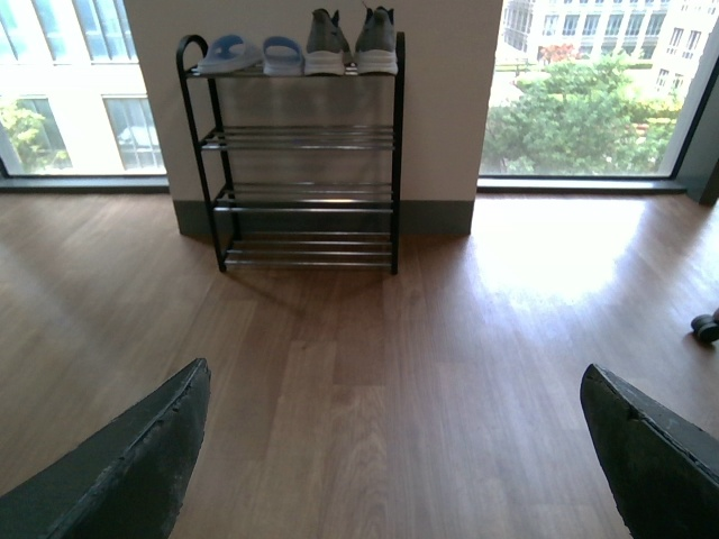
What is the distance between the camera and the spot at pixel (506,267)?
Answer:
1269 millimetres
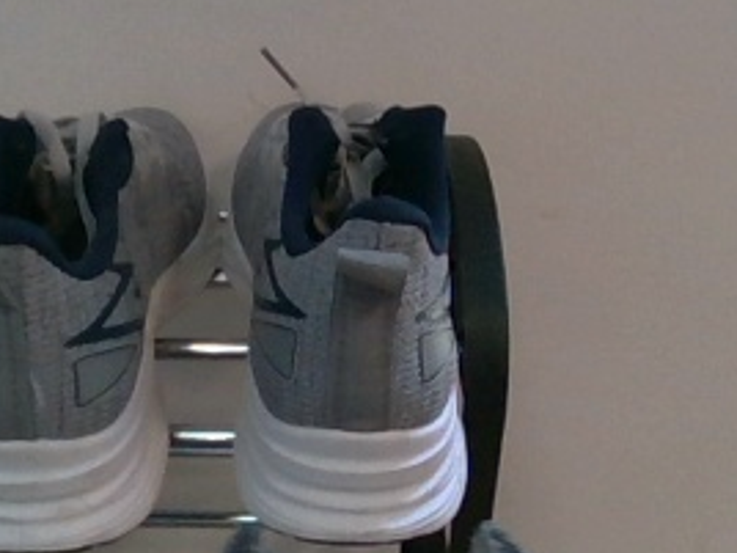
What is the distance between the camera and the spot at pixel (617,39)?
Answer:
560 millimetres
